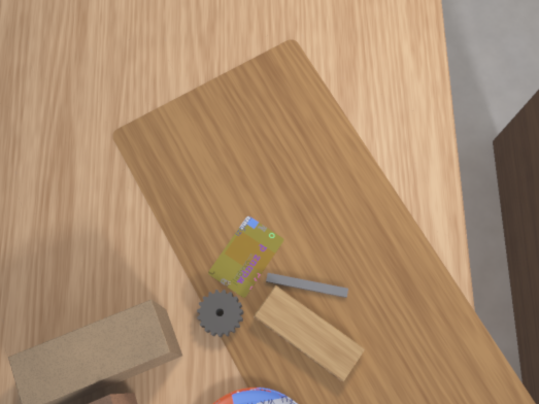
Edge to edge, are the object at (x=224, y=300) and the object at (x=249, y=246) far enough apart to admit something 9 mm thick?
Nope
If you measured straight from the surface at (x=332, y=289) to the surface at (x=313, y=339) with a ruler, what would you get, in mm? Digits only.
66
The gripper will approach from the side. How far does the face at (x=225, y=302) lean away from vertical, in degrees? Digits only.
89
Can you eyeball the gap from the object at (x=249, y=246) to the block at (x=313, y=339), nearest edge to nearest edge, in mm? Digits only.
22
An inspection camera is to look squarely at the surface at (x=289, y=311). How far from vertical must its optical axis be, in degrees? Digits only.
0
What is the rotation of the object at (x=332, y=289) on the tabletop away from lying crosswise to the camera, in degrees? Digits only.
11
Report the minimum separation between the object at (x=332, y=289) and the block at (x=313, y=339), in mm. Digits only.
5
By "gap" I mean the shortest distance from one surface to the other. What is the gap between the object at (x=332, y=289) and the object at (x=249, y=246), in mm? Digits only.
6
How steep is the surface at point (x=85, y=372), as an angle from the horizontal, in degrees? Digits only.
0
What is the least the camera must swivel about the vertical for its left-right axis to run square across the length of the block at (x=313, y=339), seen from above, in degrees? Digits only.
52
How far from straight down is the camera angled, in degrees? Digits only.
16
